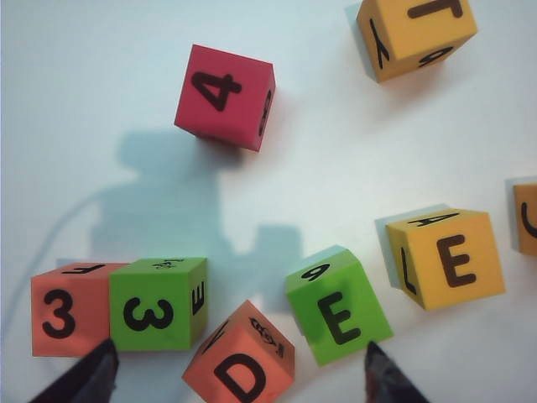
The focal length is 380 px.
What's the fingertip-to-target distance if the target is the green block @ (x=331, y=294) in millimetres?
=> 148 mm.
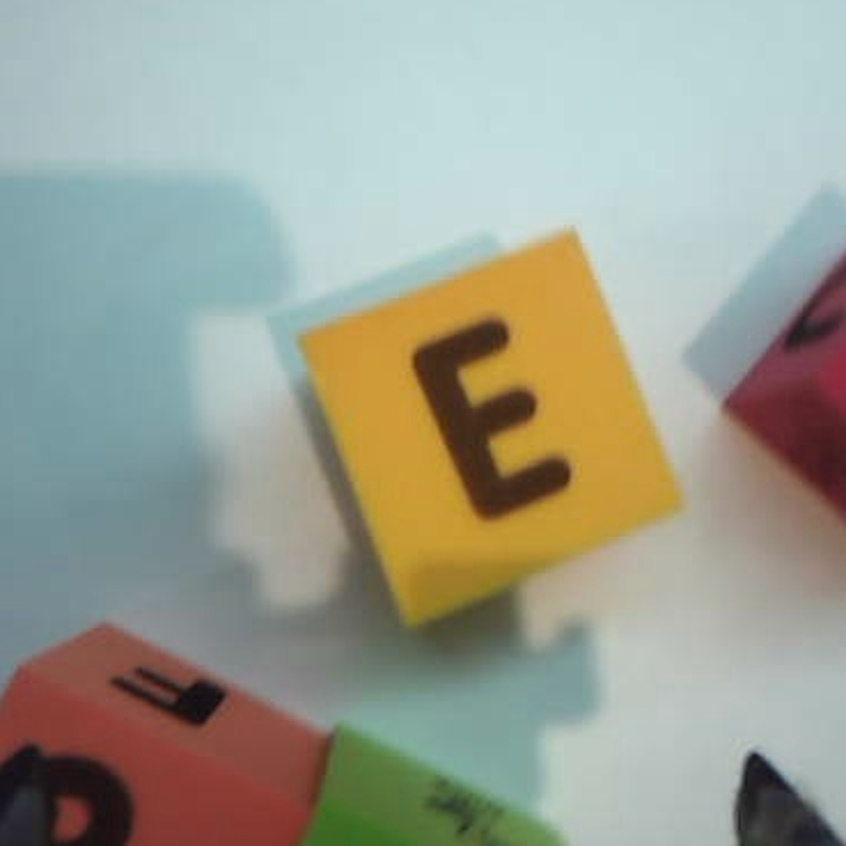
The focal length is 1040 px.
What's the fingertip-to-target distance if the target is the green block @ (x=404, y=842) in millimetres?
=> 74 mm.
